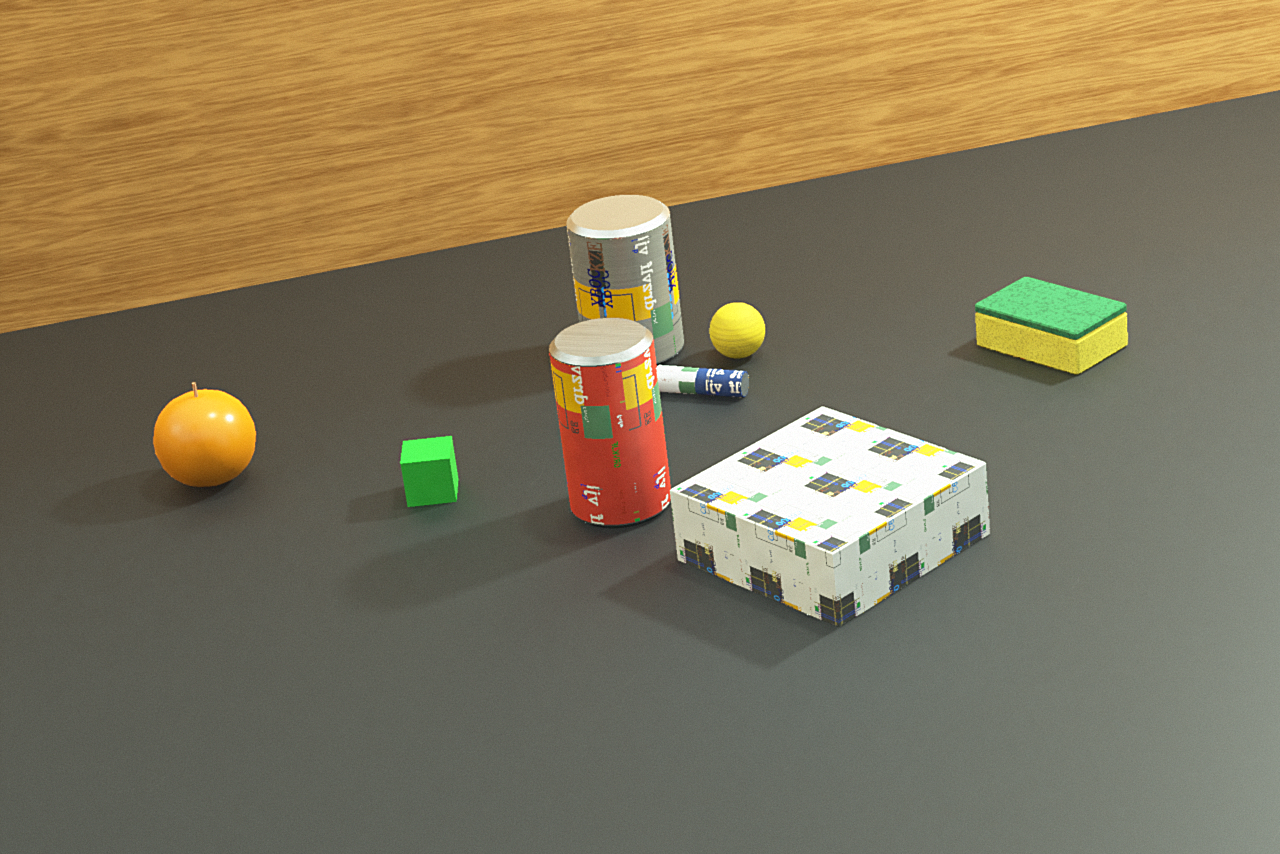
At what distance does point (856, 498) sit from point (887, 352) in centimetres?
31.6

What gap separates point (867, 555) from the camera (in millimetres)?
1594

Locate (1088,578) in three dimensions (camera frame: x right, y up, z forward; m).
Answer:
(0.268, -0.090, 1.614)

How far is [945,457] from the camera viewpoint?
65.45 inches

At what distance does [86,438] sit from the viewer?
1.942m

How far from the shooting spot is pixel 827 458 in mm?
1678

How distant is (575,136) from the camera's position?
7.235 feet

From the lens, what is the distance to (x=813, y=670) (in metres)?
1.555

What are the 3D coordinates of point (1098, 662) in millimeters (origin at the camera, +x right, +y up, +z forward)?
(259, -133, 1529)

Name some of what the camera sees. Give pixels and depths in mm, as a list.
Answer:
- box (831,514): 1613 mm
- can (610,422): 1696 mm

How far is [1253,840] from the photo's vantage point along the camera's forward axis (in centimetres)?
136.5

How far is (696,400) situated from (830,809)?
1.686 feet

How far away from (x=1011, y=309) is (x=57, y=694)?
708 millimetres

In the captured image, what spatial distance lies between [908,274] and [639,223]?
0.821 feet

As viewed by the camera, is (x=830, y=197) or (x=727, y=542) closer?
(x=727, y=542)

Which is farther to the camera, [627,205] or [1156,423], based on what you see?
[627,205]

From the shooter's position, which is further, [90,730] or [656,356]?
[656,356]

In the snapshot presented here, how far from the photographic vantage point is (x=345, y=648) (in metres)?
1.635
